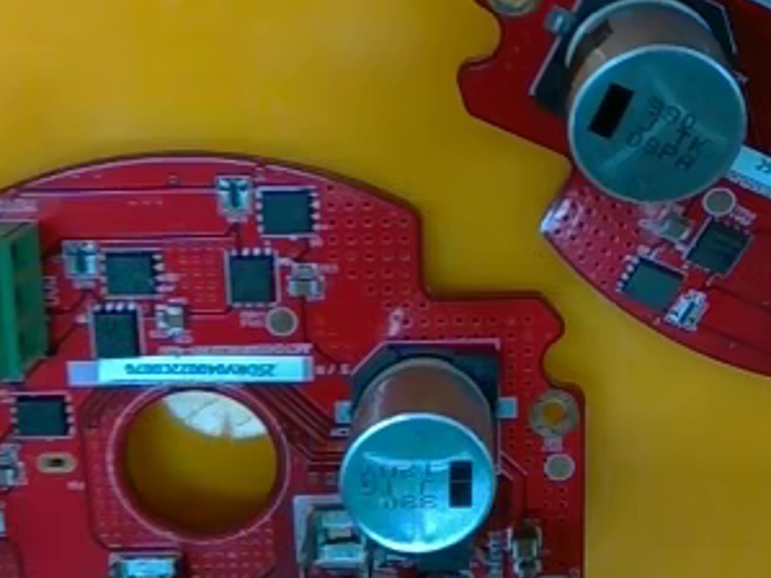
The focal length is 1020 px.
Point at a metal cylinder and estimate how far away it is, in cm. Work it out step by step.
Pixel: (643, 94)
Endpoints: (568, 100), (743, 100)
Size in the image = 743 - 568 = 175 px
Physical size: about 1.6 cm
Distance = focal length * physical size / size in the image = 1020 * 1.6 / 175 = 9.3 cm
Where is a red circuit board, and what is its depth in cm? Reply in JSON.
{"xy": [55, 525], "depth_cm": 12.2}
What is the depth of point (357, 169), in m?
0.116
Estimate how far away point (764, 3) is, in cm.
10.3
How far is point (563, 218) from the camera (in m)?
0.117
